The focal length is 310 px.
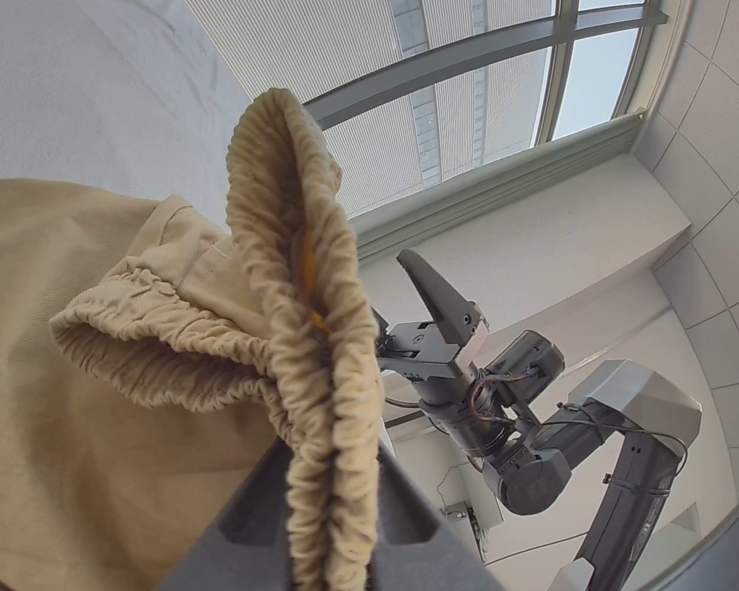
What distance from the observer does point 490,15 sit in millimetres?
1064

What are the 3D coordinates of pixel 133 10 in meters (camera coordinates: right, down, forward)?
(-0.358, -0.454, 0.268)

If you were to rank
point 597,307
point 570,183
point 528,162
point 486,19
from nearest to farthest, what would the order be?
point 486,19
point 528,162
point 570,183
point 597,307

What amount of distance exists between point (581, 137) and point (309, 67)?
185.5 cm

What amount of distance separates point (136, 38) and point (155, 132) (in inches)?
7.57

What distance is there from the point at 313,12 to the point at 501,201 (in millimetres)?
1678

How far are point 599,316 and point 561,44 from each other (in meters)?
2.201

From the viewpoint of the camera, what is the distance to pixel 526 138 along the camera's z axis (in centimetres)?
181.4

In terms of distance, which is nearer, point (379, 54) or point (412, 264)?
point (412, 264)

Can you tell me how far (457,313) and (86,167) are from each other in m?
0.319

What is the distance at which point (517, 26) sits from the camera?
1.131 meters

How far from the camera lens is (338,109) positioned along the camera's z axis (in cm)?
116.8

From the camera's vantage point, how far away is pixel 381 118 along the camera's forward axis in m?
1.318

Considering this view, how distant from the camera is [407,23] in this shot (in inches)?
40.05

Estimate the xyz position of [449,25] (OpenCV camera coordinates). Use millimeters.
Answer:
(410, -1194, 1071)

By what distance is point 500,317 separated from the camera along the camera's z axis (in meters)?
1.927

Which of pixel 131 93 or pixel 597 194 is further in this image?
pixel 597 194

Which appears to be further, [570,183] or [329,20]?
[570,183]

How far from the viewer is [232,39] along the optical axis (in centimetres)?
81.2

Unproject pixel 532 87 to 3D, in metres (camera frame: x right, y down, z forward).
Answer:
(0.989, -1.165, 1.458)

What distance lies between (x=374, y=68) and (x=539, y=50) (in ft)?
3.137

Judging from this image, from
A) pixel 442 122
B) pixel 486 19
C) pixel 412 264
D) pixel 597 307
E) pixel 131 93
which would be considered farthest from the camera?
pixel 597 307

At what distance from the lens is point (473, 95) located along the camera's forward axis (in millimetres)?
1379
